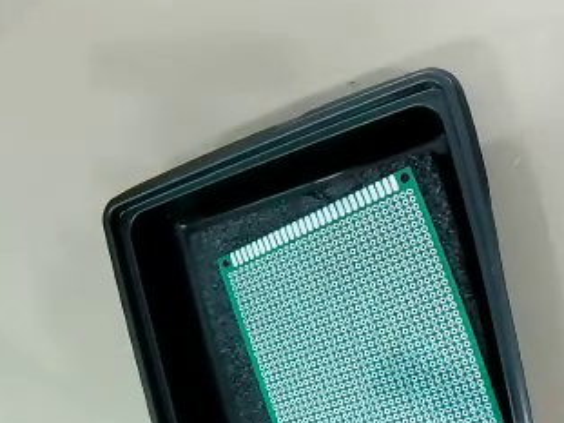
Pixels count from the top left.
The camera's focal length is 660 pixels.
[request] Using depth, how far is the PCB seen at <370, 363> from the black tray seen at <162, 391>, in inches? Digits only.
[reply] 3.1
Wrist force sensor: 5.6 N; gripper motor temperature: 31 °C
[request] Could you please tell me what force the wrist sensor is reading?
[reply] 5.6 N
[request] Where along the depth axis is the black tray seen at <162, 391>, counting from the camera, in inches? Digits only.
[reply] 9.1
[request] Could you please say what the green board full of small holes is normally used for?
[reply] Mounting and soldering electronic components.
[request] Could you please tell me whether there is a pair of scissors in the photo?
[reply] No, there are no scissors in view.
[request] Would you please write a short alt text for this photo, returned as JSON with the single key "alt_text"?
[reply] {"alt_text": "A green perforated circuit board lying in a black tray on a pale surface."}
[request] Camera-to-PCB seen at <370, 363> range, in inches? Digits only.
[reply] 8.2
